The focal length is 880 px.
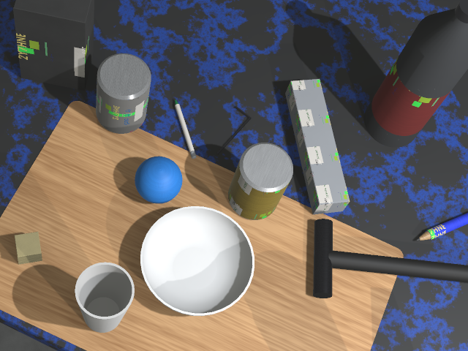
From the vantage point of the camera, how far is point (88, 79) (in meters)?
1.316

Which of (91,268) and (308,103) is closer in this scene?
(91,268)

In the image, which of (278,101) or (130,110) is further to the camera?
(278,101)

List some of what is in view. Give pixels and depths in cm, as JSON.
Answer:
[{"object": "cup", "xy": [104, 295], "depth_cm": 117.3}, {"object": "can", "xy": [259, 180], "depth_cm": 116.8}]

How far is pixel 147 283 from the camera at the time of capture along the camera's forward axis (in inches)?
45.51

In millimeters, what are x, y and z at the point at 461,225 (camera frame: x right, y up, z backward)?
(339, -74, -1302)

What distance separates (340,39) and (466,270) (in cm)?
42.6

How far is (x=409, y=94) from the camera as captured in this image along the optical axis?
122.0 cm

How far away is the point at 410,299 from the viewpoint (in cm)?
125.2

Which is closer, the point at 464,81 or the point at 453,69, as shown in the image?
the point at 453,69

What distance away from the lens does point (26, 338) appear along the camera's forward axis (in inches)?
81.53

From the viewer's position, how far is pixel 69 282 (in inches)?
46.55

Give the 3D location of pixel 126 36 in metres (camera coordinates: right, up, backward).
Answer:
(-0.166, 0.215, -1.357)

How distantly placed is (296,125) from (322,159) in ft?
0.245

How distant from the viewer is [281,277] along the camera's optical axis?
123.4cm

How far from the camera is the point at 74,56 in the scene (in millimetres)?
1224

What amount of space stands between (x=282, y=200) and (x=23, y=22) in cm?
44.2

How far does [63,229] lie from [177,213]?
158mm
